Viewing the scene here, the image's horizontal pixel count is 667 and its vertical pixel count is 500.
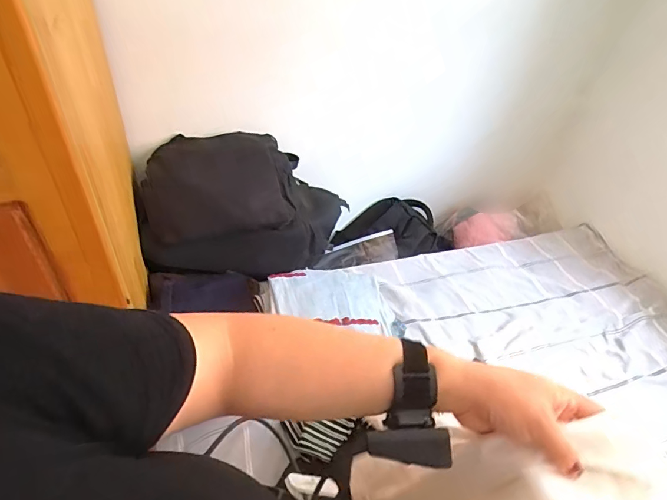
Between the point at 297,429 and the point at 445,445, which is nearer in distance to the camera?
the point at 445,445

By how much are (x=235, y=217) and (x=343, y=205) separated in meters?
0.345

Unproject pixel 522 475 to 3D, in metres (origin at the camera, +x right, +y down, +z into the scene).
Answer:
(0.152, 0.182, 0.334)

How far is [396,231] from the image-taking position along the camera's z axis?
1.500 meters

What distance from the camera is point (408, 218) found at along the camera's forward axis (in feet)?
4.969

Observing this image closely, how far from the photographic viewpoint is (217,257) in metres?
1.093

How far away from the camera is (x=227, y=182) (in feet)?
3.710

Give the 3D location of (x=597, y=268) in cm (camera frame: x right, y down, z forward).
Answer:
(88.0, 6.1, 139.3)

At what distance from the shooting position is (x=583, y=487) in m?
0.325

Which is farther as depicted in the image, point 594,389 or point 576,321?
point 576,321

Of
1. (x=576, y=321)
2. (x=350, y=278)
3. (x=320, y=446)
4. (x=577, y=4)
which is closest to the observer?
(x=320, y=446)

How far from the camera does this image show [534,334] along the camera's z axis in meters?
1.142

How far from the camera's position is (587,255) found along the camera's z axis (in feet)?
4.779

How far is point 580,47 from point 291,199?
4.133ft

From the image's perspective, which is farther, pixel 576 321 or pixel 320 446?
pixel 576 321

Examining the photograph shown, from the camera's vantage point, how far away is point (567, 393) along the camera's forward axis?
1.136ft

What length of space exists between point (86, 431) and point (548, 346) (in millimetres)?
1169

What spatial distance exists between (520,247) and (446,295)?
402mm

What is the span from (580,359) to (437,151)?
1000 mm

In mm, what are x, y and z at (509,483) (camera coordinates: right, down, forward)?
(146, 193, 343)

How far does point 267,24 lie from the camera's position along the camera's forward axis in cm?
107.8

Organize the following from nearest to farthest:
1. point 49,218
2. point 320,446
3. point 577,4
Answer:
point 49,218, point 320,446, point 577,4

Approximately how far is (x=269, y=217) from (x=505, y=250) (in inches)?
31.73
